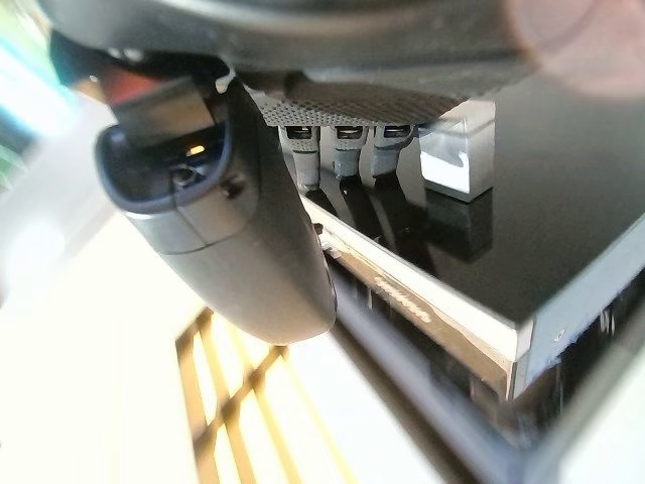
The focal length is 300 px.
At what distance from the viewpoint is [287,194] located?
0.077 meters

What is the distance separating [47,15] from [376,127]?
0.110 meters

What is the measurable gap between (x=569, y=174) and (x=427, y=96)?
0.441ft

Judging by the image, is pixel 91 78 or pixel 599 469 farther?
pixel 599 469

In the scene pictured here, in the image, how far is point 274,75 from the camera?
0.223ft

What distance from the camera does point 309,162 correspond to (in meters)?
0.155

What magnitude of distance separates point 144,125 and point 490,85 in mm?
74

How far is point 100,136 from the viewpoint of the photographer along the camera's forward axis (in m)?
0.065

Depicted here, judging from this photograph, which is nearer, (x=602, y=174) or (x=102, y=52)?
(x=102, y=52)

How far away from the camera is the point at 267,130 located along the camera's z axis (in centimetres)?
7.8

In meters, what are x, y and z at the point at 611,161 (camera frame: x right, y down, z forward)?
(0.150, -0.047, 0.157)

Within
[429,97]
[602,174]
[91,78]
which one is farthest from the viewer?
[602,174]

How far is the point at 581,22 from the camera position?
6.9 centimetres

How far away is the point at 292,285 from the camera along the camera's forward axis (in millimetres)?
81

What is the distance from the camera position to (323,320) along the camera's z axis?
0.347ft

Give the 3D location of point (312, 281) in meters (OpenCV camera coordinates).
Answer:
(-0.003, 0.009, 0.090)

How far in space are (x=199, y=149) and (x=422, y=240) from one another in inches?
4.14

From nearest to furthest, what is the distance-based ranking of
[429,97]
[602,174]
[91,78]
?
1. [91,78]
2. [429,97]
3. [602,174]

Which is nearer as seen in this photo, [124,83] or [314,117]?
[124,83]

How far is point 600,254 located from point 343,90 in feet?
0.430

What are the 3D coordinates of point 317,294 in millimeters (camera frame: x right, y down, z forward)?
(-1, 13, 95)

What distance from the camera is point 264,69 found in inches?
2.55

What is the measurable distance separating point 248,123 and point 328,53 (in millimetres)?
23
